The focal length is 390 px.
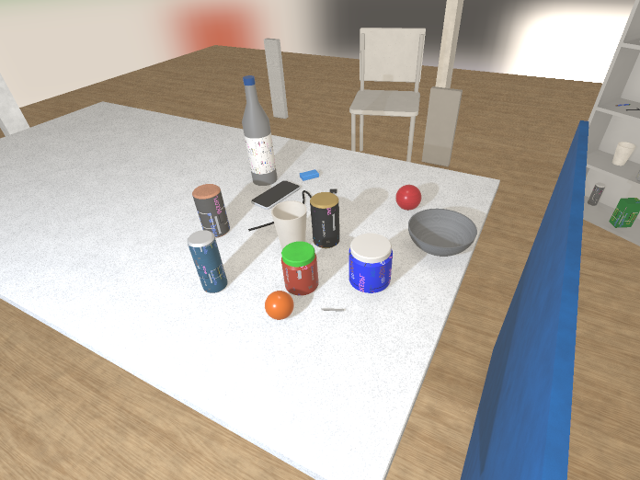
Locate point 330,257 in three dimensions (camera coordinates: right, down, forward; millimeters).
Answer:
(25, 40, 904)

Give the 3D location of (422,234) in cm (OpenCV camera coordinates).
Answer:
(25.1, -1.5, 93.9)

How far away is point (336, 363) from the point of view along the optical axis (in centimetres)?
67.5

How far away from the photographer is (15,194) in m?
1.216

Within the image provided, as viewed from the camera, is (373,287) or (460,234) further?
(460,234)

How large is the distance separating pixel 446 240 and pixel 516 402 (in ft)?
1.359

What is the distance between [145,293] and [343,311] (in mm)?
428

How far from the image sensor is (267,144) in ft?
3.653

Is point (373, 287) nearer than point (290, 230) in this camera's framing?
Yes

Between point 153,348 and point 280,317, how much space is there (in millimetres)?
240

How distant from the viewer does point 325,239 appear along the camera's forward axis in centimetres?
90.8

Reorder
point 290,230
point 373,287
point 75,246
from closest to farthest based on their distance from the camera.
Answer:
point 373,287, point 290,230, point 75,246

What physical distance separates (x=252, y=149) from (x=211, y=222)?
278 mm

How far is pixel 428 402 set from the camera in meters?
1.388

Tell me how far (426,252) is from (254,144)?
1.860 feet

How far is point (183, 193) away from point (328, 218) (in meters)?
0.527

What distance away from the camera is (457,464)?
1.215 metres

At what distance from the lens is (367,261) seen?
0.750 meters

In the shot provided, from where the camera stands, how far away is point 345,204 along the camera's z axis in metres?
1.078

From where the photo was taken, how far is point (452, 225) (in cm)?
93.6

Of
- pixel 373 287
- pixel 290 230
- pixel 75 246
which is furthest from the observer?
pixel 75 246

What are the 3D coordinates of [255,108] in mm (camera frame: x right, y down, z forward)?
(-173, -355, 1058)
